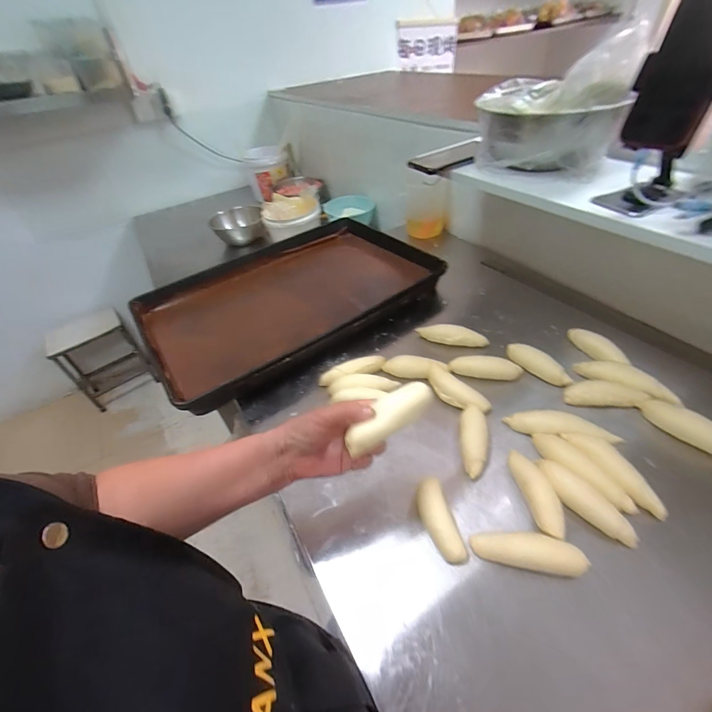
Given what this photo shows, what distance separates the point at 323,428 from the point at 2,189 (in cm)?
176.4

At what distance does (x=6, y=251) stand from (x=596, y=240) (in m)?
2.06

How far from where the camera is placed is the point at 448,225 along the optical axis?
3.224 ft

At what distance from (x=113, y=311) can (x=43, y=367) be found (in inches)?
16.60

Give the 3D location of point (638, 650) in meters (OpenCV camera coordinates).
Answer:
(0.288, 0.300, 0.357)

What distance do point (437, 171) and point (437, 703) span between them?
71.9 cm

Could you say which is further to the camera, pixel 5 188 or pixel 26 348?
pixel 26 348

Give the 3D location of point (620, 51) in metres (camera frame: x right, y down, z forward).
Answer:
(0.342, -0.394, 0.452)

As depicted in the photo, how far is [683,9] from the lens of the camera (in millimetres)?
355

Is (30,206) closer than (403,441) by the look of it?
No

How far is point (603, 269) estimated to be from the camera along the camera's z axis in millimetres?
686

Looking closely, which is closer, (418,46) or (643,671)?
(643,671)

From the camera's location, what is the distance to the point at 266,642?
21.4cm

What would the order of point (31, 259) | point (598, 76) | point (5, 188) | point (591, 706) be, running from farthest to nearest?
1. point (31, 259)
2. point (5, 188)
3. point (598, 76)
4. point (591, 706)

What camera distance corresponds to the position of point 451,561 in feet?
1.29

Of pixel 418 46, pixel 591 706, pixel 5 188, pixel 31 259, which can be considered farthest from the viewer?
pixel 418 46

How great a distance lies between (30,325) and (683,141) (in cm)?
221.6

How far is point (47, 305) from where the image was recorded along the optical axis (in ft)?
5.21

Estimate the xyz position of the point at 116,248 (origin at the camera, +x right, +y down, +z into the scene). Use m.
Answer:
(-1.080, -0.483, 1.574)

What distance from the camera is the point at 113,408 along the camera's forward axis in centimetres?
184.0

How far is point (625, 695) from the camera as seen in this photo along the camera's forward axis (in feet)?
1.10

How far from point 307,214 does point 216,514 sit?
1071 millimetres

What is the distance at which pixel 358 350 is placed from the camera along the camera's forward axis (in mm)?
674
